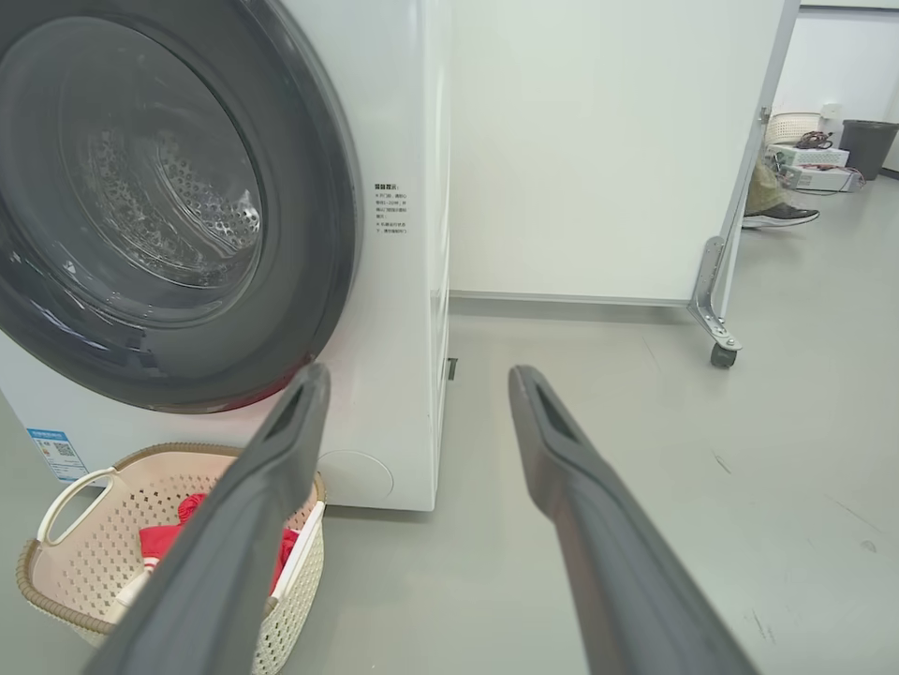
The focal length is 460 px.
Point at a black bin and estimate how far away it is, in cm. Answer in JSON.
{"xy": [869, 145], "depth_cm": 218.8}
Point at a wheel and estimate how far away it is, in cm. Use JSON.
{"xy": [723, 356], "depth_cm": 90.0}
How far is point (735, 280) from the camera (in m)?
1.268
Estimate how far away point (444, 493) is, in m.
0.665
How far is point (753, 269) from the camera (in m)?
1.333
